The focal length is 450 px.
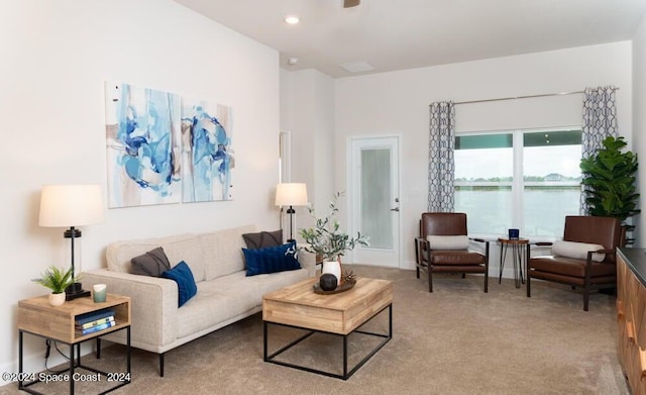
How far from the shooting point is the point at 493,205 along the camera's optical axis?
244 inches

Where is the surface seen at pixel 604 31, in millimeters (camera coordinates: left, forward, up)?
(-3130, 4996, 1843)

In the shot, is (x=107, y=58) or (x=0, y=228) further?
(x=107, y=58)

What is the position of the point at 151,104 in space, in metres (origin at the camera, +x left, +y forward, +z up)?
(1.49, 3.90, 0.81)

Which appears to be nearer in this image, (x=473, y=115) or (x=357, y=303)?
(x=357, y=303)

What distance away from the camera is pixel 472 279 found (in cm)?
600

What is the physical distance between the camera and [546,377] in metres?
2.99

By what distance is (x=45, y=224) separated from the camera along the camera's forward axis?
283 centimetres

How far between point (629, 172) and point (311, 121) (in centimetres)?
400

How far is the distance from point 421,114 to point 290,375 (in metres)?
4.60

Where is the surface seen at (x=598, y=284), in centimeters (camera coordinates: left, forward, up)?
(-282, 459, -89)

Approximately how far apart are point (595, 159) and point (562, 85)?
3.47ft

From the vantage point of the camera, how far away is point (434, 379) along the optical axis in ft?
9.73

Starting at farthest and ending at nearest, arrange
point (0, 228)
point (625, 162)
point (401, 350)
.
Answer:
point (625, 162) > point (401, 350) > point (0, 228)

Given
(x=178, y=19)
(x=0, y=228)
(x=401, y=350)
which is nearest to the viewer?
(x=0, y=228)

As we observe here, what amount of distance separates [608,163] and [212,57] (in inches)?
176

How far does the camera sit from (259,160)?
536 centimetres

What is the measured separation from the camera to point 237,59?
16.4 ft

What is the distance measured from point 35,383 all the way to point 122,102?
2128 millimetres

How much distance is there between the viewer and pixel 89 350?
11.4 feet

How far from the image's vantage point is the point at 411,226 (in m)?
6.71

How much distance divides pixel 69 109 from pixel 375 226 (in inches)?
187

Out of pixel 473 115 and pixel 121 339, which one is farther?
pixel 473 115
